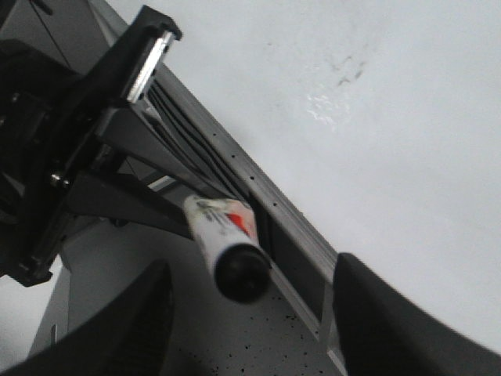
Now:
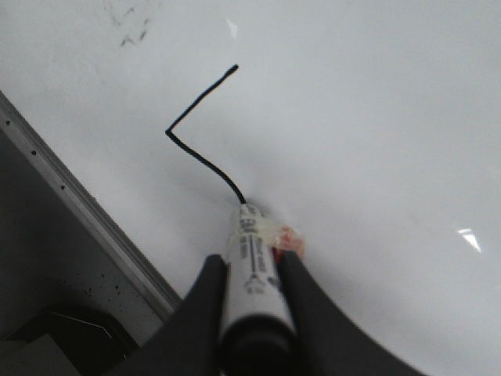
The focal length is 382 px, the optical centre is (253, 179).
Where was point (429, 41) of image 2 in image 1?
out of view
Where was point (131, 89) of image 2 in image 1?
[343, 117]
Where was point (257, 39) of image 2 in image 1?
[469, 61]
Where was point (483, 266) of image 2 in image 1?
out of view
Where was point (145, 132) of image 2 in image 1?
[354, 150]
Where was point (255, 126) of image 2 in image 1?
[468, 133]
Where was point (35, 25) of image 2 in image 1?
[265, 81]
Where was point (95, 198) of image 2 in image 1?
[299, 212]
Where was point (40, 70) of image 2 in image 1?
[264, 113]
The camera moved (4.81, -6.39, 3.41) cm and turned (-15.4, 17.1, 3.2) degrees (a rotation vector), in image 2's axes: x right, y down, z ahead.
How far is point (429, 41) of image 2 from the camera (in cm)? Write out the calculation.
Match in image 1: out of view, so can't triangulate
Depth ≈ 15.2 cm
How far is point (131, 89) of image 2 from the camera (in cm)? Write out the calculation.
Match in image 1: (343, 117)
Lens distortion: small
Without the rotation = (343, 117) rotated by (15.4, -17.1, -3.2) degrees = (223, 4)
Disparity in x = 223 - 131 = 92 px
Pixels from centre = 223 - 253 = -30 px
Depth = (focal length · move right - pixels from centre · move ahead) / disparity = (382 · 4.81 - (-30) · 3.41) / 92 = (1837.42 - (-102.3)) / 92 = 1939.72 / 92 = 21.1 cm
